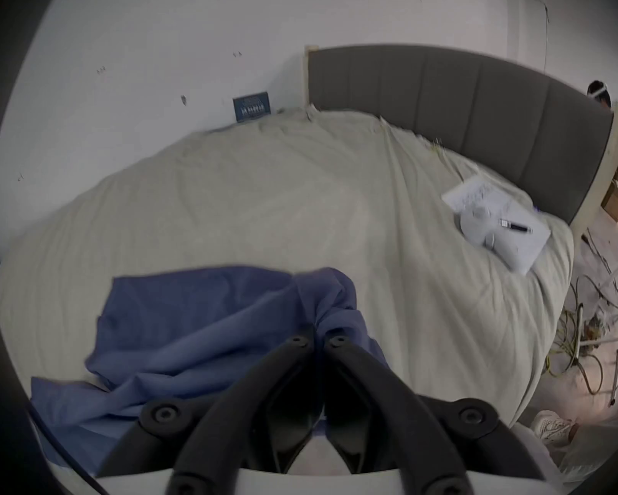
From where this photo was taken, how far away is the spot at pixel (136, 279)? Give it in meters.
0.260 m
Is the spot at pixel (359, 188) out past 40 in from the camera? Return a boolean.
False
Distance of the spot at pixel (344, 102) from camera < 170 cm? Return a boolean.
True
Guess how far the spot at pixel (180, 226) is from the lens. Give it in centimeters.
33.9 cm
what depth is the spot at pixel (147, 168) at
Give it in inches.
22.7 in
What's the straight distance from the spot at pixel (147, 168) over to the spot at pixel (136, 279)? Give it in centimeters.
52.9 cm
